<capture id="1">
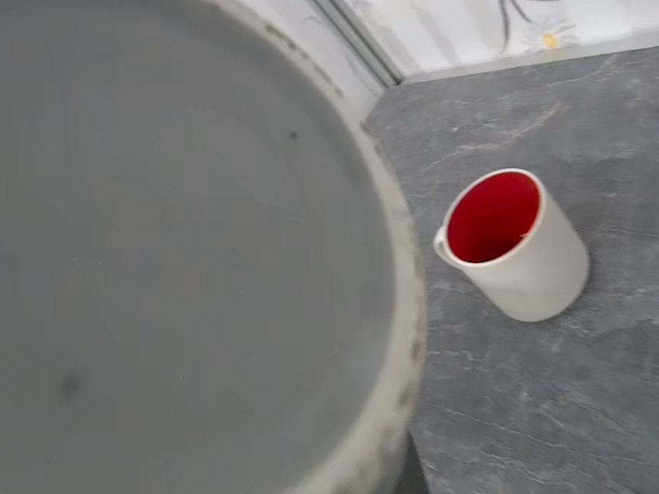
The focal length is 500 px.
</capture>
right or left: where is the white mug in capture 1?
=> right
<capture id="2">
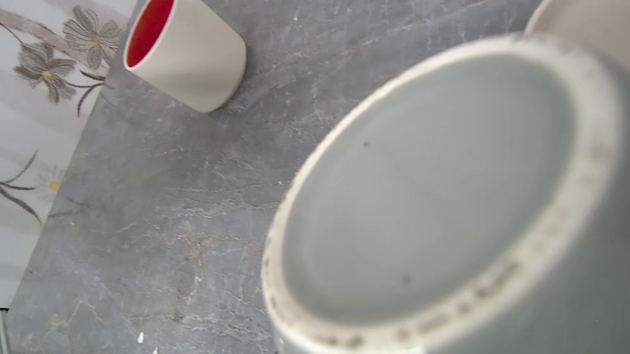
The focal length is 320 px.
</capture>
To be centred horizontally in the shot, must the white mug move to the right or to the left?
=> right
